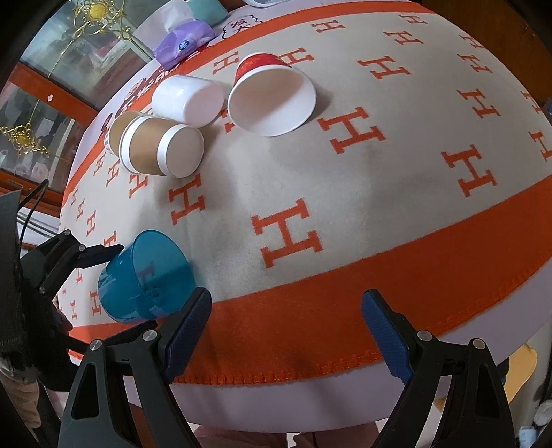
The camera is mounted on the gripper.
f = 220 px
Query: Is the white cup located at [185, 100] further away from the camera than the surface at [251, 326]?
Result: Yep.
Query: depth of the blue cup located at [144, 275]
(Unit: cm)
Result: 14.1 cm.
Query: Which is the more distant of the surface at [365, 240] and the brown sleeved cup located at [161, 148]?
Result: The brown sleeved cup located at [161, 148].
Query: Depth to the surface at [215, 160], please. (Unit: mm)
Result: 212 mm.
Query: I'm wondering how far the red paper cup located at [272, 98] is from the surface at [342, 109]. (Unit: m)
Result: 0.067 m.
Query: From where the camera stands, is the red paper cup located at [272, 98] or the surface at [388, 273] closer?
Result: The surface at [388, 273].
